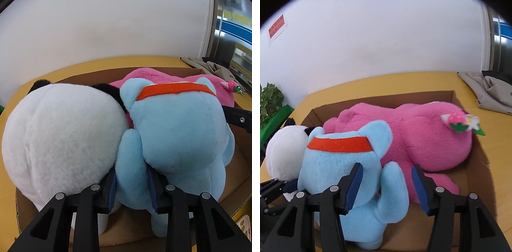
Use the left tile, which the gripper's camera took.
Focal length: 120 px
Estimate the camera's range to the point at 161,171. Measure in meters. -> 0.082 m
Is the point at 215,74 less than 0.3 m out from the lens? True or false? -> false
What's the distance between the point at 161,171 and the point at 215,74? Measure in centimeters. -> 61.8 cm
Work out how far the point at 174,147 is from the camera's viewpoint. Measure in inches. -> 2.9 in
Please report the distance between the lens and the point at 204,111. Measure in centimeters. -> 7.3 cm
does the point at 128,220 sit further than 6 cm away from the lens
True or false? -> true
